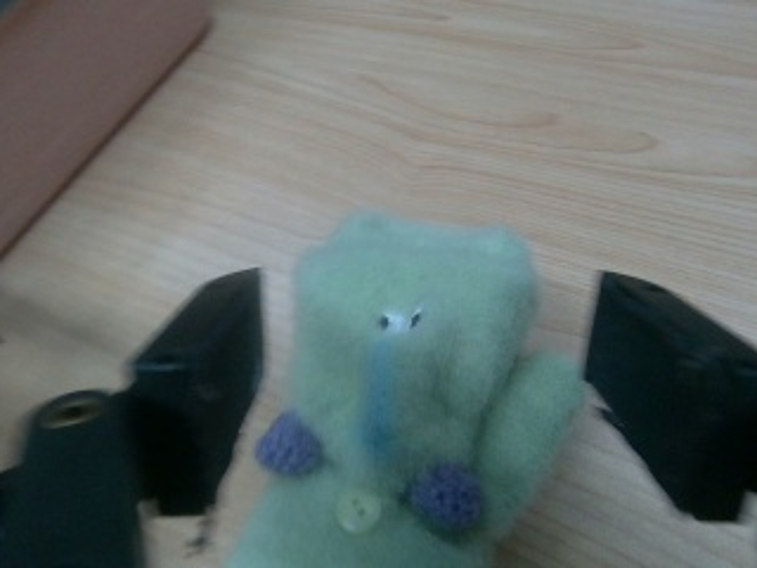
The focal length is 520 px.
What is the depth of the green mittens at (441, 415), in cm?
13.6
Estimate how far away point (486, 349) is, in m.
0.13
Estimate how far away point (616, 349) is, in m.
0.09
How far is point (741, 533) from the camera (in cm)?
14.1
